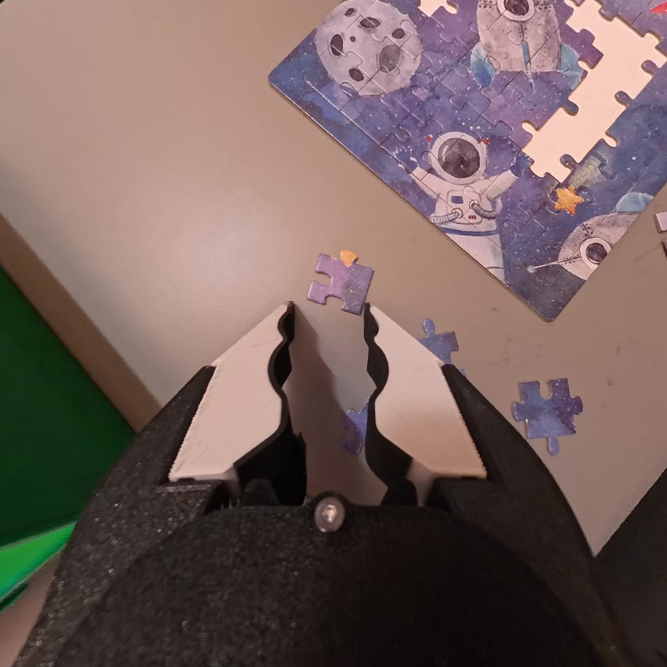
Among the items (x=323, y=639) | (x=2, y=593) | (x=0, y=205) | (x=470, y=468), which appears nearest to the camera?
(x=323, y=639)

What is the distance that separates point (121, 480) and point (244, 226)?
0.133 meters

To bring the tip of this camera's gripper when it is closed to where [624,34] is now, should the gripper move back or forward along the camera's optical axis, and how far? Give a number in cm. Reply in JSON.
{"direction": "forward", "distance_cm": 1.9}

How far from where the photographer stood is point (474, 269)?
0.159 metres

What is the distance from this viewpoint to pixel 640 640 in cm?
12.9

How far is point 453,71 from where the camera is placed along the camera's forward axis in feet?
0.547

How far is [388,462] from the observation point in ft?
0.238

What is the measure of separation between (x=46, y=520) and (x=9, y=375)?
0.200 feet

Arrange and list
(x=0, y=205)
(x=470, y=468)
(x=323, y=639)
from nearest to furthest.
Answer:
(x=323, y=639) < (x=470, y=468) < (x=0, y=205)

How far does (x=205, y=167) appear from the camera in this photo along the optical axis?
15.9 centimetres

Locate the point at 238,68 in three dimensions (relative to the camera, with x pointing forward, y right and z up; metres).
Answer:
(0.163, -0.055, 0.155)

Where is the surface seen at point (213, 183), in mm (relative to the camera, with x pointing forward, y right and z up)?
(158, -68, 85)

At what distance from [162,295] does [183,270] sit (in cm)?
1.8

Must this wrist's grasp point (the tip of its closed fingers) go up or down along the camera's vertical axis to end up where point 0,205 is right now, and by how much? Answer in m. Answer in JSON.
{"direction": "up", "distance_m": 0.056}

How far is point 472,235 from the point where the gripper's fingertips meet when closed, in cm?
9.0

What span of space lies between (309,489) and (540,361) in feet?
0.478

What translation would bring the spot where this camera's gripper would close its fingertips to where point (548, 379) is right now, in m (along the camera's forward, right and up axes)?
(0.003, 0.119, -0.040)

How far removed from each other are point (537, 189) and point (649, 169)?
0.069 meters

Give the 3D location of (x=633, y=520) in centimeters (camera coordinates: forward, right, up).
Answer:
(14.7, 15.8, -9.9)

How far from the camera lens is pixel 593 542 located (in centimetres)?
15.0

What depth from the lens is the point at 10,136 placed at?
156 millimetres

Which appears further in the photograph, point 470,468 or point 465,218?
point 465,218

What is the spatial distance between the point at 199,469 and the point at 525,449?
0.076 meters

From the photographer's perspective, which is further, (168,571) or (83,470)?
(83,470)

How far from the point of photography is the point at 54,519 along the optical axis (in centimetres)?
8.3

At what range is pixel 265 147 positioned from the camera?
0.526 ft

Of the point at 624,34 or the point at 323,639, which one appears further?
the point at 624,34
